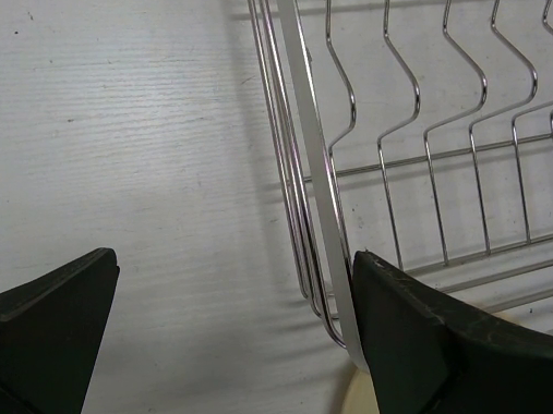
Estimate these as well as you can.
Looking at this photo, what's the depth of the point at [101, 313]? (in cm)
~13.3 centimetres
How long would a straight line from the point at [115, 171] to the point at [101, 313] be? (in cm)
~10.9 centimetres
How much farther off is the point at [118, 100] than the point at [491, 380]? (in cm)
~15.8 centimetres
